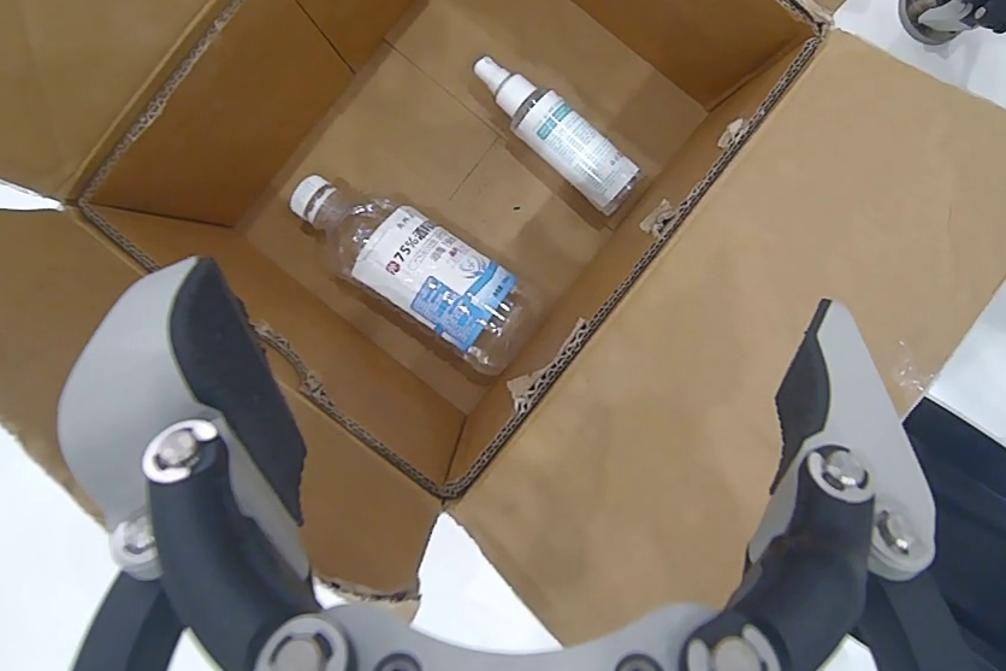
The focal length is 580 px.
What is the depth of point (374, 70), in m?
0.422
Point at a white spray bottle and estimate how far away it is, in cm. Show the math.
Position in the image: (563, 136)
Edge pixels: (476, 61), (628, 197)
Size in the image = sqrt((628 - 476)**2 + (197 - 61)**2) = 204 px
True size ~ 14.2 cm
Distance from the camera = focal length * true size / size in the image = 580 * 14.2 / 204 = 40.4 cm
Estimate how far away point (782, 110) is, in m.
0.269
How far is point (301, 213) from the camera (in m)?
0.382
